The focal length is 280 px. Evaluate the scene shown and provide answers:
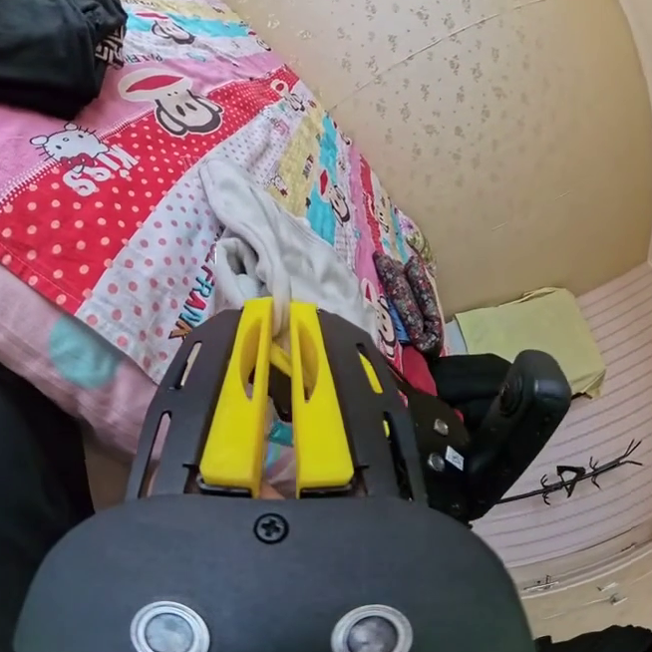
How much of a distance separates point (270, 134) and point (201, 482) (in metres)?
0.67

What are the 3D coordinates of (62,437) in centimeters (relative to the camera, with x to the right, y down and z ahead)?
(-21.6, 9.9, 15.8)

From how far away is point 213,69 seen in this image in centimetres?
43.8

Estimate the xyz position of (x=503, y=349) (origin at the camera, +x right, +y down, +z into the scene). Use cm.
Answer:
(131.5, 18.1, 187.6)

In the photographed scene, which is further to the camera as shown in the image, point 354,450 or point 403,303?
point 403,303

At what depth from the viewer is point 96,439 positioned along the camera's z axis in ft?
0.63

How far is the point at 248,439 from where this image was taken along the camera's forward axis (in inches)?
2.71

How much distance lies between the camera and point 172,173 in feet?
0.87

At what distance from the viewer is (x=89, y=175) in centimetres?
17.4

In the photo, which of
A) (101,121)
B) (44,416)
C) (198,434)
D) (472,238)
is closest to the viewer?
(198,434)

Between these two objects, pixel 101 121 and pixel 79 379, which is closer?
pixel 79 379

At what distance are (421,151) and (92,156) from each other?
1.57 meters

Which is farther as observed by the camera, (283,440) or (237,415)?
(283,440)

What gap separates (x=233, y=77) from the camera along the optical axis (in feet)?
1.65

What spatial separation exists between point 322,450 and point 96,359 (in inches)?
7.60

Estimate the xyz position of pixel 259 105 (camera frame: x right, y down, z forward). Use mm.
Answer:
(-144, -537, 544)

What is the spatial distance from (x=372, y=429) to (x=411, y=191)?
1707 millimetres

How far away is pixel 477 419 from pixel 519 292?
186.0 centimetres

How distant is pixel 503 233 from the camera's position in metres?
1.65

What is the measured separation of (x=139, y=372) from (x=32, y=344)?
3.45 inches

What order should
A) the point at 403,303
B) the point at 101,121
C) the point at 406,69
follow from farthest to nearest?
the point at 406,69 > the point at 403,303 > the point at 101,121

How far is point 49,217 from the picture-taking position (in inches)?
5.37

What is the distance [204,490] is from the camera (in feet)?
0.19
